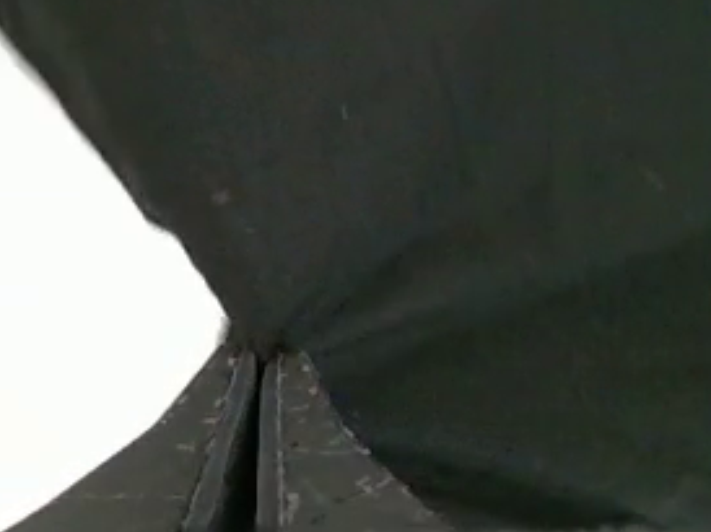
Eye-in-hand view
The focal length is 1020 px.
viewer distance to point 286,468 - 9.6 cm.
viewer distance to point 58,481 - 30.0 cm.
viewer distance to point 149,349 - 28.9 cm.
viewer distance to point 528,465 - 37.4 cm.
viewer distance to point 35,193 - 27.3 cm.
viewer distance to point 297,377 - 12.7 cm.
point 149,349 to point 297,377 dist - 17.0 cm.
